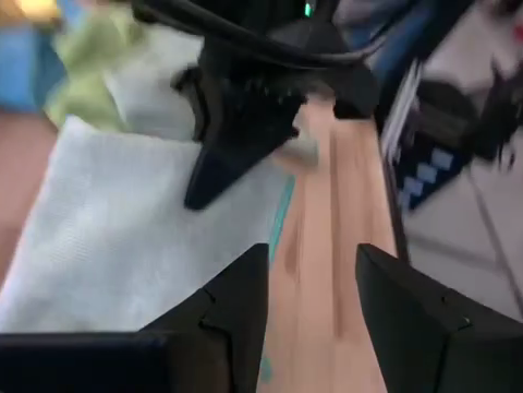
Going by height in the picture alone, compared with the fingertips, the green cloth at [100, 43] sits higher.
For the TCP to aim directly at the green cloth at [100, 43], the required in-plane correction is 9.2 inches left and 3.5 inches up.
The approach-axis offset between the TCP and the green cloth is 14.2 inches.
